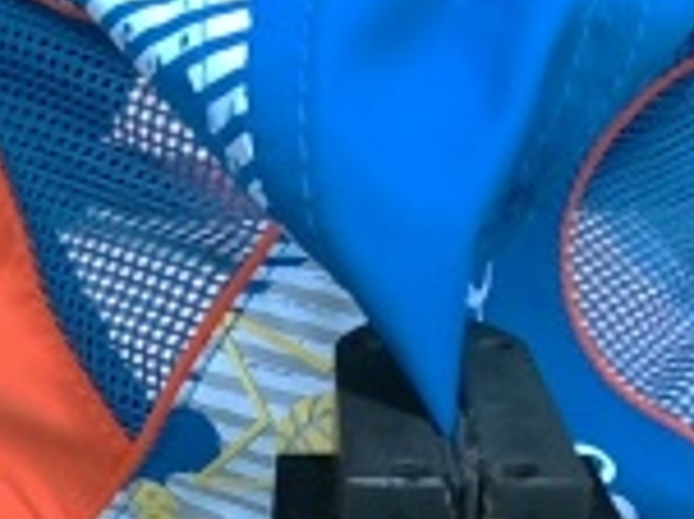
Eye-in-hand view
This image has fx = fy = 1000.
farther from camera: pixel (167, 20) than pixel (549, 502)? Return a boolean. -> true
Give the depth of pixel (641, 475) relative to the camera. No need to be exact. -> 13 centimeters
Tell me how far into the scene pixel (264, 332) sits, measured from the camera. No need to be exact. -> 13 centimeters
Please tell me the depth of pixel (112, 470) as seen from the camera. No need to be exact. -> 14 centimeters
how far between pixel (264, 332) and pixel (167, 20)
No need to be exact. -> 4 centimeters
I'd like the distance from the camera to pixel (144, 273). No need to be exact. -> 13 centimeters
